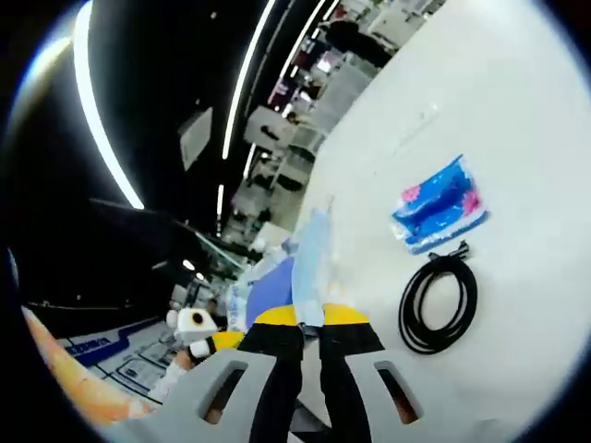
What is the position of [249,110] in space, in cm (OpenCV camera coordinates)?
(-139.3, -258.7, 418.5)

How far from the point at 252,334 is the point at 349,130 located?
0.822 meters

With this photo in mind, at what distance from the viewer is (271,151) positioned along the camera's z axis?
4213mm

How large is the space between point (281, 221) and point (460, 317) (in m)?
4.638

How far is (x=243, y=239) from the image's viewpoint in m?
5.021

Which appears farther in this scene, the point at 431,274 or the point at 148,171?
the point at 148,171

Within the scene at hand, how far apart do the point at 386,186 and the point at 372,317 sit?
9.89 inches

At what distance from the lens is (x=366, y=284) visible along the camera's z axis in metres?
0.311

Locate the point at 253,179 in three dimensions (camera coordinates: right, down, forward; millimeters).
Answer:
(-1311, -888, 4685)

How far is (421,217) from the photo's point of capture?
236mm

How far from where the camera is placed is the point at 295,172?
4.238m

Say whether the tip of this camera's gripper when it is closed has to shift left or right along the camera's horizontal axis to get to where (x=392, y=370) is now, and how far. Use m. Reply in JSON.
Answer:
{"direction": "right", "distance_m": 0.018}

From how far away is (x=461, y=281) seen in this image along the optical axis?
0.490ft

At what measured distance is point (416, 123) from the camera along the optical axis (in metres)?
0.339

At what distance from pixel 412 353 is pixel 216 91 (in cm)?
399.9

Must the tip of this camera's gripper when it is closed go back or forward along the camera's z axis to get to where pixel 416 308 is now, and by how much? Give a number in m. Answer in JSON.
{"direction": "forward", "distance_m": 0.066}

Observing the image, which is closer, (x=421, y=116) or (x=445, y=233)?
(x=445, y=233)

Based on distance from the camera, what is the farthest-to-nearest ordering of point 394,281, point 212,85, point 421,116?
point 212,85 → point 421,116 → point 394,281

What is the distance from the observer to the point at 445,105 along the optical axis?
25.7cm

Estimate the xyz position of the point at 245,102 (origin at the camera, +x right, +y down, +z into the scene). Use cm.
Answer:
(-149.0, -273.8, 403.6)

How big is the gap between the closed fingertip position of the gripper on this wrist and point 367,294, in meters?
0.205

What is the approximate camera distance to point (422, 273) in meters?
0.198

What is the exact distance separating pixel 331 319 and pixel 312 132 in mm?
2904

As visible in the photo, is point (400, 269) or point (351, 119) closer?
point (400, 269)

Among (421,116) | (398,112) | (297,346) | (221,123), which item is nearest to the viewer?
(297,346)

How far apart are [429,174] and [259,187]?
474.3 centimetres

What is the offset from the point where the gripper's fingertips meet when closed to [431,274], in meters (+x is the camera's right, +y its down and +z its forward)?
(0.140, 0.017, 0.066)
